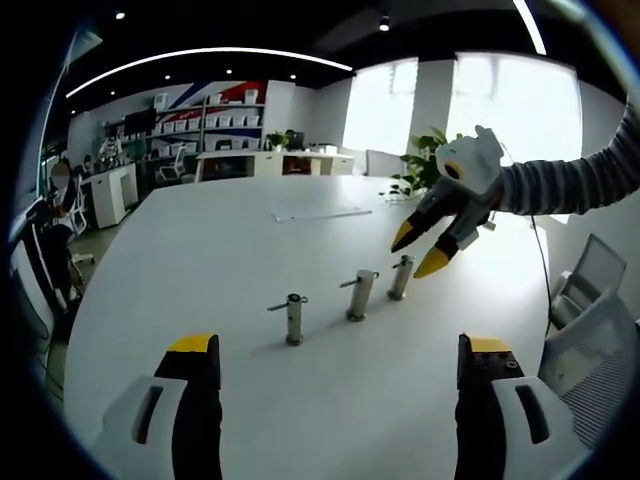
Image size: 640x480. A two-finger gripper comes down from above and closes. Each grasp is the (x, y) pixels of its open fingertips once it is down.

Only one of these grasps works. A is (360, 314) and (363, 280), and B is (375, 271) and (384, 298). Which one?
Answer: A

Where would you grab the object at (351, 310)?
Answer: [[325, 295], [381, 295]]

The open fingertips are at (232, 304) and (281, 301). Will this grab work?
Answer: No

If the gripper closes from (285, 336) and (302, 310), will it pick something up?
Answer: Yes

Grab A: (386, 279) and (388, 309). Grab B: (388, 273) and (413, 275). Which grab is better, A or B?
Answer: B

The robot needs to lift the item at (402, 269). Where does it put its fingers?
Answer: [[388, 272], [415, 281]]

